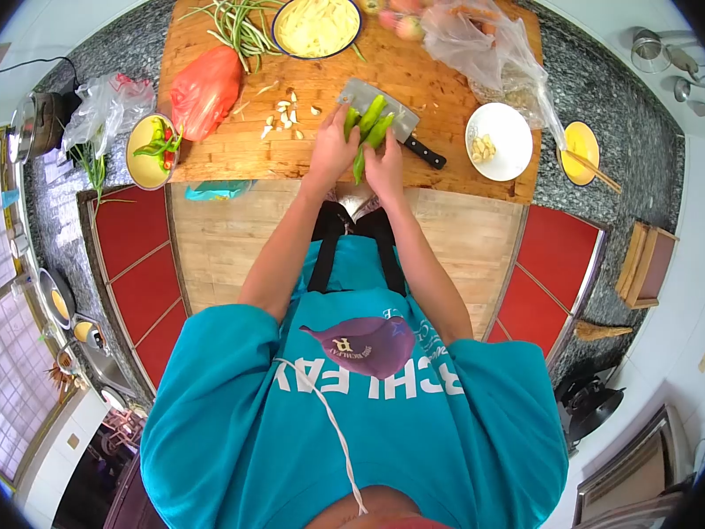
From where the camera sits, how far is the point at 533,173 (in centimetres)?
54.2

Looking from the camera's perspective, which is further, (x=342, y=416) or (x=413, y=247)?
(x=413, y=247)

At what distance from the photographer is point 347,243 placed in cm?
54.0

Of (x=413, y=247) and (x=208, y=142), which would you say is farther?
(x=208, y=142)

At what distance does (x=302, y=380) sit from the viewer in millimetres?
249

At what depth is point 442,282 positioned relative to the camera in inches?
15.70

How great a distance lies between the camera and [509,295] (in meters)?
1.37

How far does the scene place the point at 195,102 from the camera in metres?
0.40

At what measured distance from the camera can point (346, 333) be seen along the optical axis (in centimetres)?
32.7

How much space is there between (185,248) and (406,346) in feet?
5.12

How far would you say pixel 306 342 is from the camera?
1.016 ft

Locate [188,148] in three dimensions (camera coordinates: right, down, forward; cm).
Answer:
(-39.9, -28.0, 52.4)

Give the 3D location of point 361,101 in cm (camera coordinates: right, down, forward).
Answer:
(2.0, -34.0, 49.1)

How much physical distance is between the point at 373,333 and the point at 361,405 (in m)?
0.11

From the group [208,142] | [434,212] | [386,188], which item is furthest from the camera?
[434,212]

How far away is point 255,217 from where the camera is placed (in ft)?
4.63

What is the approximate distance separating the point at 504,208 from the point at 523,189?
0.81m

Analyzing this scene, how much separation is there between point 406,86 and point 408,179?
21.1 centimetres

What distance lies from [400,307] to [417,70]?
19.13 inches

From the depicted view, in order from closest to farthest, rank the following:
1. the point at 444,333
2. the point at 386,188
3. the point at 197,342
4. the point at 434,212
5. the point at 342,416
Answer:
the point at 342,416
the point at 197,342
the point at 444,333
the point at 386,188
the point at 434,212

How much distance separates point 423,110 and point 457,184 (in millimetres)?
186

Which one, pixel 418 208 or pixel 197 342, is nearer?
pixel 197 342

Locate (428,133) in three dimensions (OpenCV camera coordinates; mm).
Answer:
(165, -281, 518)
